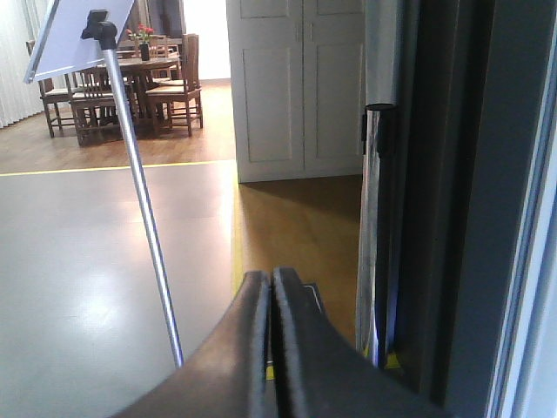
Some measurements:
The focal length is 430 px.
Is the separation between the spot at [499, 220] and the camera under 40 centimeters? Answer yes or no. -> Yes.
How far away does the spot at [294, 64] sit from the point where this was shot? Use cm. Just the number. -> 278.4
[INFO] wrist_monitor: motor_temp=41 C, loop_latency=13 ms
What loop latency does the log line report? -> 13 ms
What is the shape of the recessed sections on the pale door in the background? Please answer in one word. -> Rectangular
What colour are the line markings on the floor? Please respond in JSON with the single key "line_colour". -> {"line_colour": "yellow"}
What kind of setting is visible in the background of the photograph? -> The background shows an indoor room with a wooden table and chairs.
